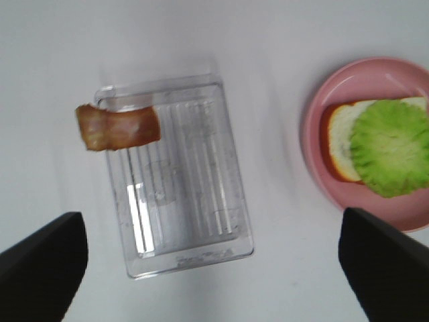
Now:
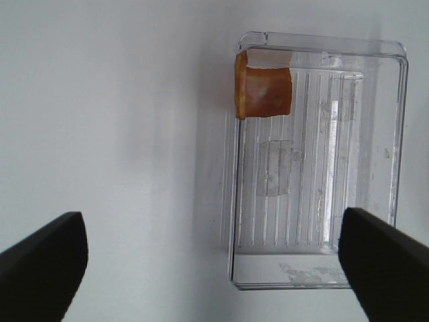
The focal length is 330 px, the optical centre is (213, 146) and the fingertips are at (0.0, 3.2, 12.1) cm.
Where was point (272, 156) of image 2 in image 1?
[156, 174]
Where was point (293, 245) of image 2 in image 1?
[188, 240]
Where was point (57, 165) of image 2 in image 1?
out of view
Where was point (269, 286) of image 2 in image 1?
[160, 272]
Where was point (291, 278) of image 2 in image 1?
[180, 264]
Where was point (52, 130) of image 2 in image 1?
out of view
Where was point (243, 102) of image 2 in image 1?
[95, 138]
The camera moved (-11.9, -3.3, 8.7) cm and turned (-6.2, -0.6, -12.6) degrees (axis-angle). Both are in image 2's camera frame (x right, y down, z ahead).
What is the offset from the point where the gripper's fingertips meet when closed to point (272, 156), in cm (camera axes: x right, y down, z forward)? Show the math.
Same point in image 1: (156, 174)
Lens distortion: small
With the camera's turn undone = (156, 174) rotated by (6.2, 0.6, 12.6) degrees = (159, 126)
Disparity in x = 159 - 272 = -113 px
Pixels from centre = 159 - 213 = -54 px
Depth = (focal length · move right - pixels from centre · move ahead) / disparity = (330 · (-11.9) - (-54) · 8.7) / (-113) = (-3927 - (-469.8)) / (-113) = -3457.2 / (-113) = 30.6 cm
Right of the camera = (x - centre x) · depth / focal length = (272 - 213) · 30.6 / 330 = 5.5 cm
Down from the camera = (y - centre y) · depth / focal length = (156 - 146) · 30.6 / 330 = 0.9 cm
Offset = (right, down, depth) - fingertips = (5.5, 0.9, 30.6) - (0.0, 3.2, 12.1) = (5.5, -2.3, 18.5) cm
Would the fingertips close on that exact spot? no
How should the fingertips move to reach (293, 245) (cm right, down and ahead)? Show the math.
Same point in image 1: (188, 240)
Lens distortion: small
With the camera's turn undone = (188, 240) rotated by (6.2, 0.6, 12.6) degrees = (176, 196)
Disparity in x = 176 - 293 = -117 px
Pixels from centre = 176 - 213 = -37 px
Depth = (focal length · move right - pixels from centre · move ahead) / disparity = (330 · (-11.9) - (-37) · 8.7) / (-117) = (-3927 - (-321.9)) / (-117) = -3605.1 / (-117) = 30.8 cm
Right of the camera = (x - centre x) · depth / focal length = (293 - 213) · 30.8 / 330 = 7.5 cm
Down from the camera = (y - centre y) · depth / focal length = (245 - 146) · 30.8 / 330 = 9.2 cm
Offset = (right, down, depth) - fingertips = (7.5, 9.2, 30.8) - (0.0, 3.2, 12.1) = (7.5, 6.0, 18.7) cm
Would the fingertips close on that exact spot? no
